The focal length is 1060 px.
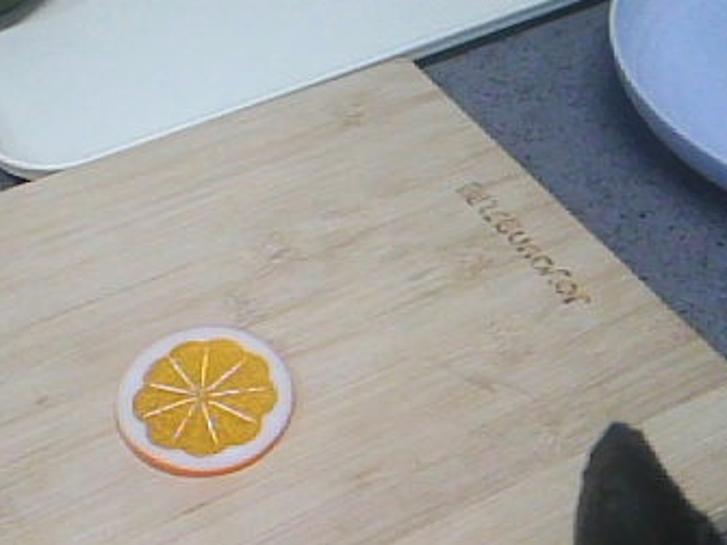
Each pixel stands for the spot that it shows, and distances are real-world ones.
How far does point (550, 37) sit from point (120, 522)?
31.6 centimetres

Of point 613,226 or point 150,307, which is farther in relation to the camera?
point 613,226

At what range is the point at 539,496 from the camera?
0.324 meters

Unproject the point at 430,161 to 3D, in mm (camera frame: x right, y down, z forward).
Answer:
(26, -44, 429)

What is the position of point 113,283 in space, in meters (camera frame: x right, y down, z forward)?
(-0.090, 0.004, 0.378)

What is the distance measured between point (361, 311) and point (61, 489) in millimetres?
119

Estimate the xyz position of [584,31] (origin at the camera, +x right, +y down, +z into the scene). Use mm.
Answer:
(103, -112, 519)

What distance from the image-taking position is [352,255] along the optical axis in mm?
392

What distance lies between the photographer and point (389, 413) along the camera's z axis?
343 millimetres

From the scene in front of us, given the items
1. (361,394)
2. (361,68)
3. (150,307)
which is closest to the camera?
(361,394)

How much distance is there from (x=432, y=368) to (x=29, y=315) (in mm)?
142

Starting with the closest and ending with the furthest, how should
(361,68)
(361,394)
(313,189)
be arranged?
1. (361,394)
2. (313,189)
3. (361,68)

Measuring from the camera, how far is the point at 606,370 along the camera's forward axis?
35.7cm

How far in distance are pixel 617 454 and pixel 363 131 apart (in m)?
0.348

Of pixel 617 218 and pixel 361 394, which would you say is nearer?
pixel 361 394

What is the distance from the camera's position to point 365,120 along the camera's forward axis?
447mm

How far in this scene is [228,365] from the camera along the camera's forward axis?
13.76 inches

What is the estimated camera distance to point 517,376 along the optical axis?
0.354m

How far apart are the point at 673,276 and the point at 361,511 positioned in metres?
0.159

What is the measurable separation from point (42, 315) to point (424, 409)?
5.40 inches

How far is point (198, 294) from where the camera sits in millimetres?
376

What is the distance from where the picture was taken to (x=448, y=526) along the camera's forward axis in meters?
0.316

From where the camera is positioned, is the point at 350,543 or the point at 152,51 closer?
the point at 350,543
